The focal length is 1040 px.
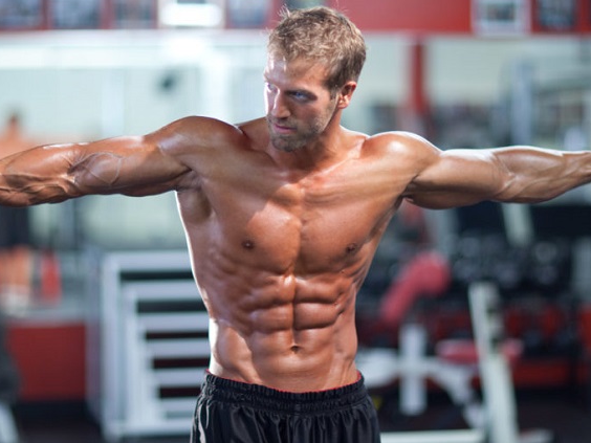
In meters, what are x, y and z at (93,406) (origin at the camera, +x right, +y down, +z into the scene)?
(-1.05, 0.97, 5.46)

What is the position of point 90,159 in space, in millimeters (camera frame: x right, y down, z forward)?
(-395, -119, 2008)

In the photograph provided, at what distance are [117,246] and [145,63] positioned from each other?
107 centimetres

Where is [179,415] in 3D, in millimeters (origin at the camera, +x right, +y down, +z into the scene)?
(-586, 981, 5295)

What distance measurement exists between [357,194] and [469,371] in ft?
9.78

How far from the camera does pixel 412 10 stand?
5.84m

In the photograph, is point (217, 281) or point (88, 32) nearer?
point (217, 281)

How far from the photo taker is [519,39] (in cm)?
593

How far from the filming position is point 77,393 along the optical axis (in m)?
5.54

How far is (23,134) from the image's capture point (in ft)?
19.1

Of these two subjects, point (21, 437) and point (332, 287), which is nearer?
point (332, 287)

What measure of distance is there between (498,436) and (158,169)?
212 centimetres

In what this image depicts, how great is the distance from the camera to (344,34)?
1.98m

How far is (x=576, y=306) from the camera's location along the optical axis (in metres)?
5.69

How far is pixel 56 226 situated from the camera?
5899 mm

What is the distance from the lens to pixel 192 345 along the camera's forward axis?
16.9ft

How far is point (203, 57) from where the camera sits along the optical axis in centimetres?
574

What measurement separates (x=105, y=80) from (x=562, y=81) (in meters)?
2.69

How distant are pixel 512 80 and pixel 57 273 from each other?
114 inches

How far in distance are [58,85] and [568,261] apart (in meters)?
2.97

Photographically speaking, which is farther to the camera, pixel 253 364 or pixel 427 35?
pixel 427 35
